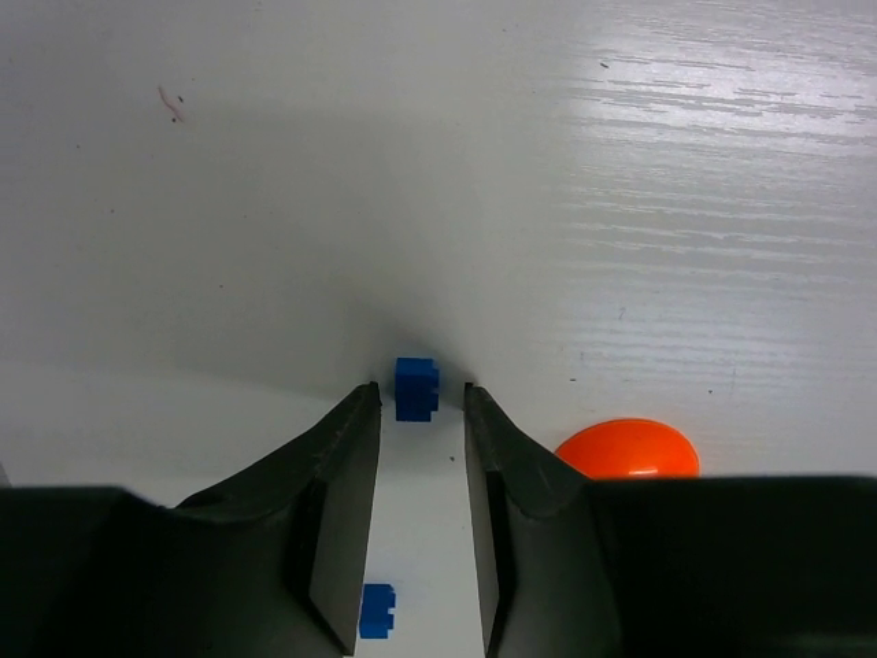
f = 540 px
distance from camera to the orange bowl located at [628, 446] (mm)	154
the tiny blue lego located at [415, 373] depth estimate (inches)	5.6
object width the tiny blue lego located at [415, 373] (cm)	1.1
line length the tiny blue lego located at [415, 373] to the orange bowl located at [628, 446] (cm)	6.6
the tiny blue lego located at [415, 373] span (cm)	1.8
